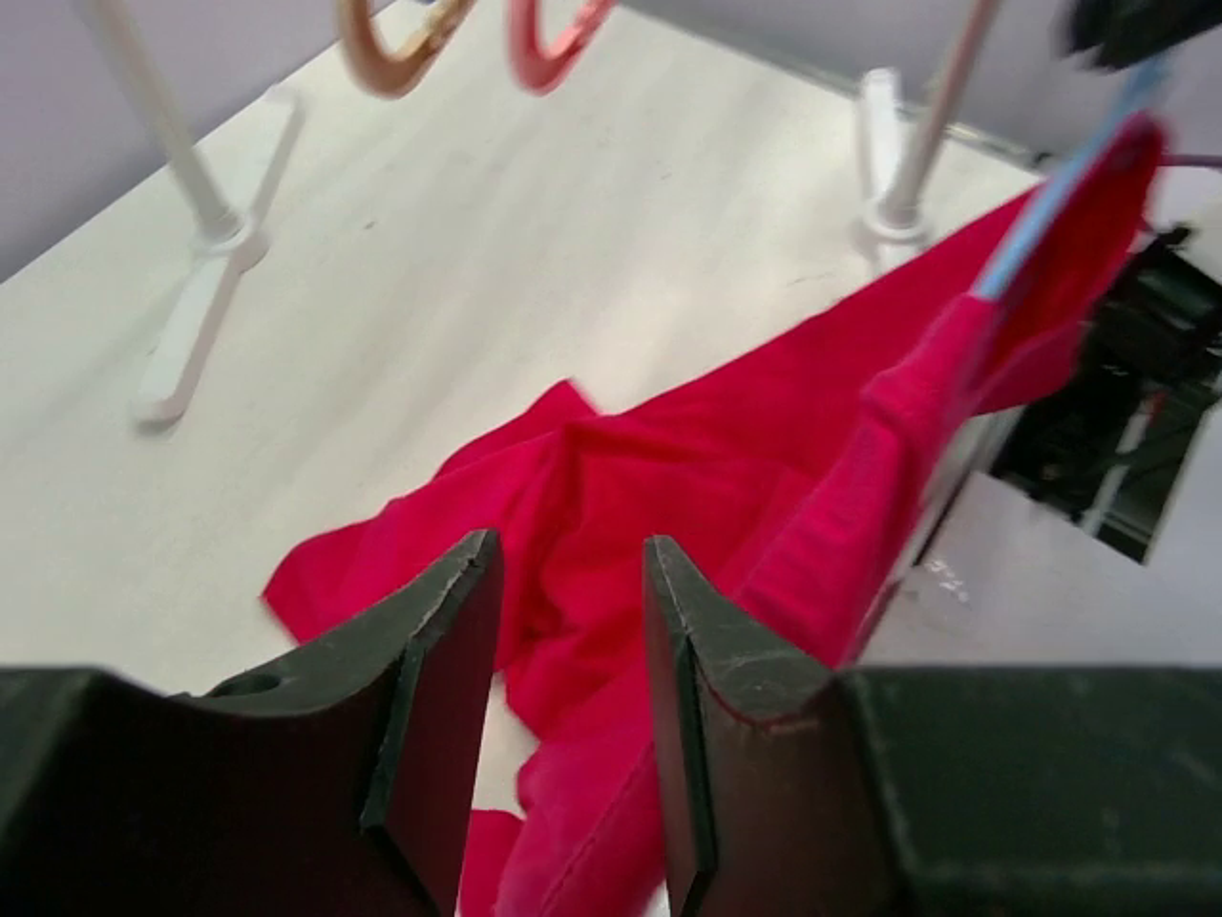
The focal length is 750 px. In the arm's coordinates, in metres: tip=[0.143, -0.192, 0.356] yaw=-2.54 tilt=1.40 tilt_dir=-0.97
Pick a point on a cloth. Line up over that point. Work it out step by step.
Cloth: at (745, 444)
Where the gripper would land: (593, 778)
Error right in the image ≈ 0.097 m
Error up in the image ≈ 0.191 m
Image right, in the arm's axes = (cos(yaw), sin(yaw)) = (cos(-2.54), sin(-2.54)) = (-0.824, -0.566)
Image up, in the arm's axes = (-sin(yaw), cos(yaw)) = (0.566, -0.824)
Move = error right × image right + error up × image up = 0.097 × (-0.824, -0.566) + 0.191 × (0.566, -0.824) = (0.028, -0.212) m
Target = tip + move = (0.143, -0.192) + (0.028, -0.212) = (0.171, -0.404) m
Distance to move = √(0.028² + (-0.212)²) = 0.214 m
Lined up to begin with (within 0.02 m)? 0.214 ≥ 0.02, so no
